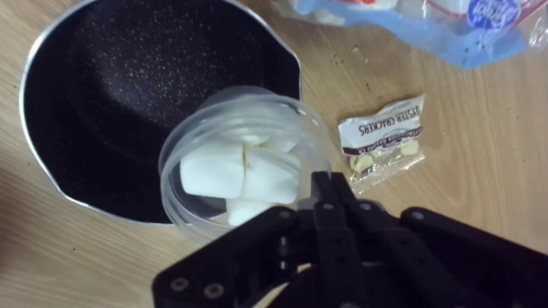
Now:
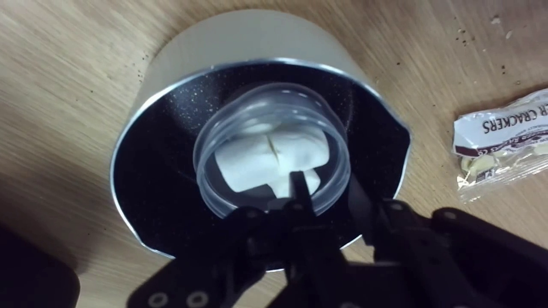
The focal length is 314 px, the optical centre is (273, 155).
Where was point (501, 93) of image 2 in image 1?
[370, 105]
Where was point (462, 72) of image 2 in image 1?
[339, 86]
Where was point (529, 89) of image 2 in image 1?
[388, 102]
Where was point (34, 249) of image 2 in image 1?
out of view
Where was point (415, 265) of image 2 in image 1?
on the gripper
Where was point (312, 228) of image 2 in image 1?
on the gripper
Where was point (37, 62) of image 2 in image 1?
out of view
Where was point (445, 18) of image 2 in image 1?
[321, 44]
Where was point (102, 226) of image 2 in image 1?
[13, 232]
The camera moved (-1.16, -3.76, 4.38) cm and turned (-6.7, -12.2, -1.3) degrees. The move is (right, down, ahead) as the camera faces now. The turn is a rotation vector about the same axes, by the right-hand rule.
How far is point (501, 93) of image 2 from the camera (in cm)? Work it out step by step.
Same point in image 1: (370, 105)
Lens distortion: small
Corrected for the turn = (370, 105) rotated by (6.7, 12.2, 1.3) degrees = (456, 63)
Disparity in x = 456 - 501 = -45 px
Pixels from centre = 456 - 273 = 183 px
Depth = (focal length × move right - pixels from centre × move ahead) / disparity = (314 × (-1.16) - 183 × 4.38) / (-45) = (-364.24 - 801.54) / (-45) = -1165.78 / (-45) = 25.9 cm
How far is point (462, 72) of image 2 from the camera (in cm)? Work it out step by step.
Same point in image 1: (339, 86)
Lens distortion: small
Corrected for the turn = (339, 86) rotated by (6.7, 12.2, 1.3) degrees = (419, 42)
Disparity in x = 419 - 462 = -43 px
Pixels from centre = 419 - 273 = 146 px
Depth = (focal length × move right - pixels from centre × move ahead) / disparity = (314 × (-1.16) - 146 × 4.38) / (-43) = (-364.24 - 639.48) / (-43) = -1003.72 / (-43) = 23.3 cm
